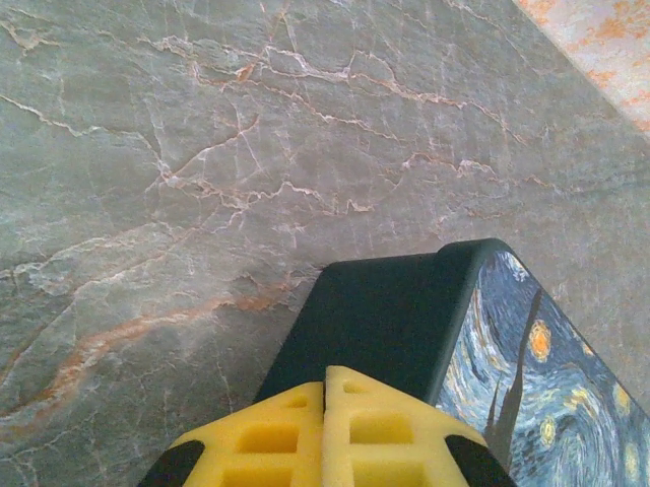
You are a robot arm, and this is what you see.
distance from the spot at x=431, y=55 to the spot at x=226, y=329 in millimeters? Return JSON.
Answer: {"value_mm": 194}
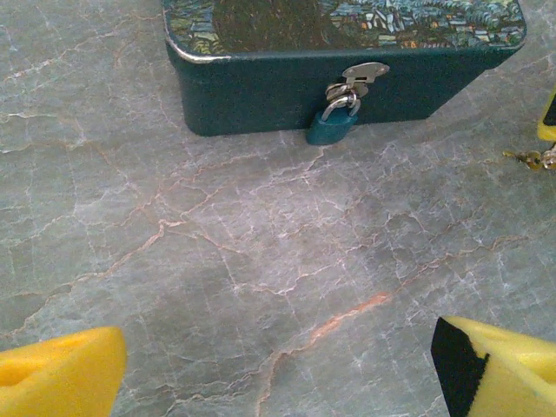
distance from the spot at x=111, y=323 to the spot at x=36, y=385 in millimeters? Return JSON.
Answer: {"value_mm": 119}
